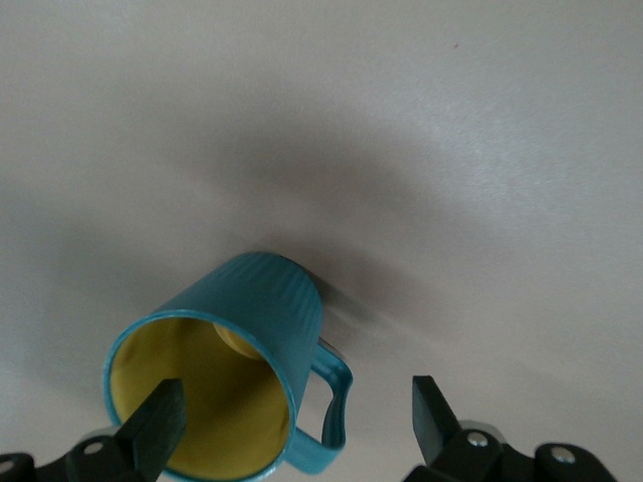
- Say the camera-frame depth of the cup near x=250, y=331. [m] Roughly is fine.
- 0.15 meters
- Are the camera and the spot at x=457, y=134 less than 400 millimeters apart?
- yes
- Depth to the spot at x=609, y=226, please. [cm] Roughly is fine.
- 21 centimeters
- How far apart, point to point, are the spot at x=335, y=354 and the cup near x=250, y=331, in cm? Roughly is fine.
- 10 centimeters
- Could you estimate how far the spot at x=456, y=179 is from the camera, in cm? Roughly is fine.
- 21 centimeters
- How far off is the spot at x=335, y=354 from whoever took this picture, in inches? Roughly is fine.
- 9 inches
